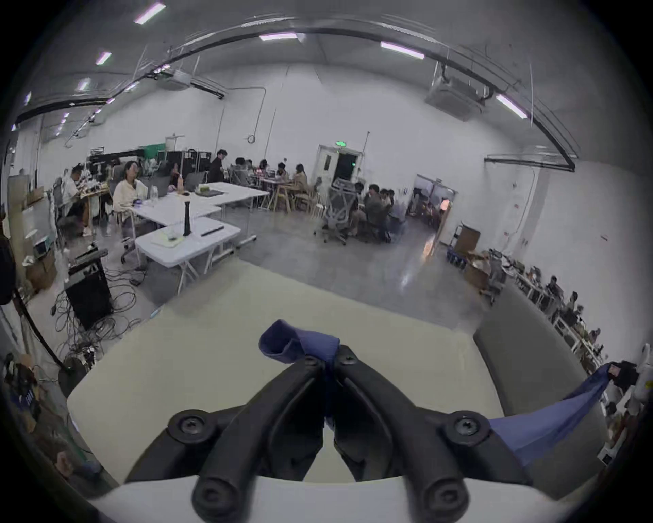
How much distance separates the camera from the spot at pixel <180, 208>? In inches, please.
It's 52.1 inches away.
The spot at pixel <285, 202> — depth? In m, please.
Around 4.658 meters.
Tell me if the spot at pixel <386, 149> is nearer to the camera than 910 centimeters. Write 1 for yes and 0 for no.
1
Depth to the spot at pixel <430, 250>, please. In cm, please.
I'd estimate 525.9 centimeters.
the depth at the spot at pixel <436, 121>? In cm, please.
I'd estimate 487.2 centimeters.
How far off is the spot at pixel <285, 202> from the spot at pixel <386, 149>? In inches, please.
156.5 inches
